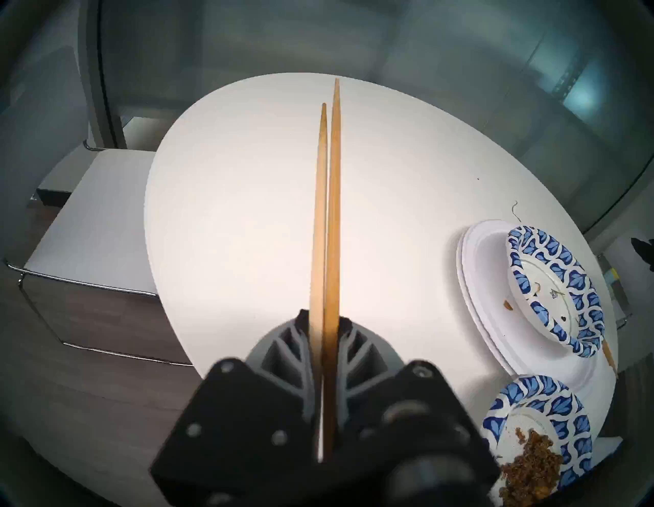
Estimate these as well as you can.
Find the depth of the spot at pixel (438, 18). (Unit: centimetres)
Looks like 59.0 centimetres.
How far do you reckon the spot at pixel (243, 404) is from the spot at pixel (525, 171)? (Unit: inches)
The distance is about 33.7 inches.
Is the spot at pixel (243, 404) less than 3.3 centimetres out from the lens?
No.
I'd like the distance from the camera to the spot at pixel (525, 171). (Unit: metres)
Maybe 0.625 metres.
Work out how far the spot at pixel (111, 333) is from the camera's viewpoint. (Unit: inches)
Close to 29.6 inches.
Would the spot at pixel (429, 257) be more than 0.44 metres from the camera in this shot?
No.
